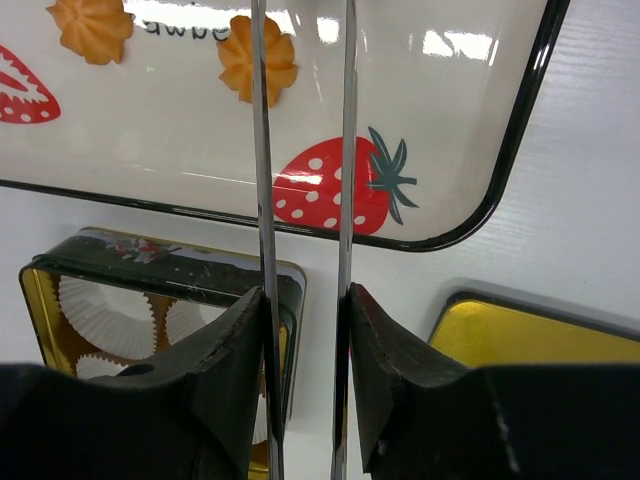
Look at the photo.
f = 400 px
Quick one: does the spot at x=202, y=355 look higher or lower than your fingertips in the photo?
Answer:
Lower
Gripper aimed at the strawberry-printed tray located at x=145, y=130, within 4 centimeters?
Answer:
No
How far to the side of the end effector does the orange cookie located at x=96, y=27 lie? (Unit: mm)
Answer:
114 millimeters to the left
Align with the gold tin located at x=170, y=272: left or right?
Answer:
Left
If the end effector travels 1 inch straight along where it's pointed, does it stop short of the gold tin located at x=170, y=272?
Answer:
Yes
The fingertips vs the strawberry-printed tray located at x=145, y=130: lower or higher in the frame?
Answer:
Lower
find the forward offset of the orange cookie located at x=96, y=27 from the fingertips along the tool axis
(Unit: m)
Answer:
About 0.142 meters
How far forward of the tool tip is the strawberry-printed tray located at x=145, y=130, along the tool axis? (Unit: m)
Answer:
About 0.121 meters
